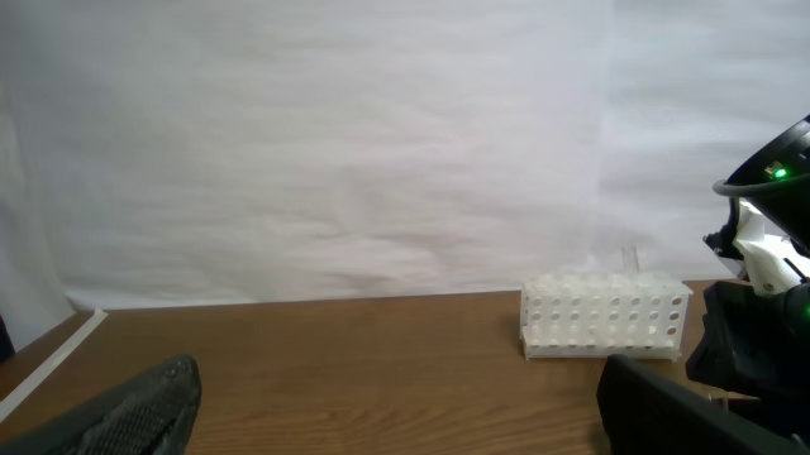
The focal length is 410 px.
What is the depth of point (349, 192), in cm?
64.5
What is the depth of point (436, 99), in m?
0.599
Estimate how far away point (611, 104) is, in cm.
59.4
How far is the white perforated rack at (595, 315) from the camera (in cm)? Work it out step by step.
Actual span ~ 18.7 cm
Opposite edges: (520, 315), (684, 316)
Span in pixels = sqrt((684 - 520)**2 + (316 - 315)**2) = 164 px
Depth = focal length * actual span / span in pixels = 410 * 18.7 / 164 = 46.8 cm
